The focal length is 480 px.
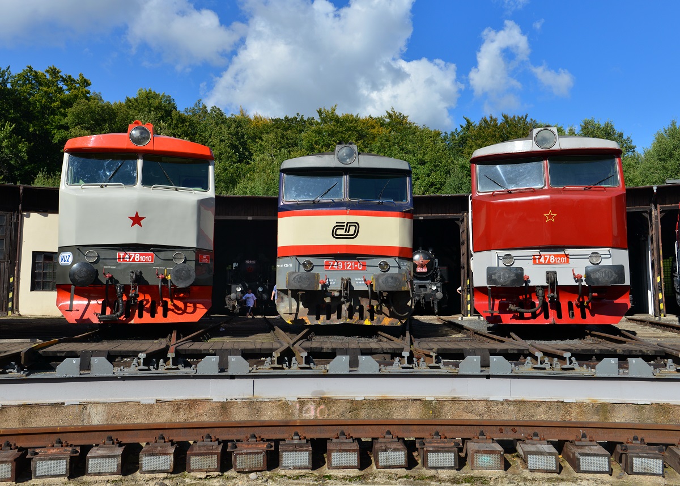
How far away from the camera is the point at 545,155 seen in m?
8.53

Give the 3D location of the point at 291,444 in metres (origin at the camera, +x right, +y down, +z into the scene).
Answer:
(-0.51, 2.12, 5.09)

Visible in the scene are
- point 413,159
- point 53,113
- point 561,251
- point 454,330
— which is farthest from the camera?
point 53,113

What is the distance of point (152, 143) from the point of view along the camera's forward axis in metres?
8.40

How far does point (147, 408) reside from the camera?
5402mm

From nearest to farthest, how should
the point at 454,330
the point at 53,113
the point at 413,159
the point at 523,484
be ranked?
the point at 523,484
the point at 454,330
the point at 413,159
the point at 53,113

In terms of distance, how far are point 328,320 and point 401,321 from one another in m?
1.28

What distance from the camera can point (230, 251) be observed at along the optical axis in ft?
71.9

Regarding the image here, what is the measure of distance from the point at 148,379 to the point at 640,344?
6.81 metres

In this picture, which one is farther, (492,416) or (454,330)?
(454,330)

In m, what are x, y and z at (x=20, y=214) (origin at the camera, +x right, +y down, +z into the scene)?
(-11.76, -1.06, 17.81)

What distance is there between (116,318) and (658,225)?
1859 cm

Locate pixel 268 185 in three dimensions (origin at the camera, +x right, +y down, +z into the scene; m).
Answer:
(-4.22, -3.43, 28.67)

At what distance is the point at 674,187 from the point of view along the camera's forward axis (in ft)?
59.2

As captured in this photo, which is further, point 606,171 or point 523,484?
point 606,171

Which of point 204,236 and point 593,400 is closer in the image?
point 593,400

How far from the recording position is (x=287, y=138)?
51.7 m

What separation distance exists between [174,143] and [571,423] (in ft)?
24.3

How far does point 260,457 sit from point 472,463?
7.20 feet

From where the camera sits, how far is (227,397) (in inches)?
217

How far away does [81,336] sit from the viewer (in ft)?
25.2

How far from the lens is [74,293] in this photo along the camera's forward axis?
7730 millimetres

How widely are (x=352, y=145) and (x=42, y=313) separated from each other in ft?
49.3
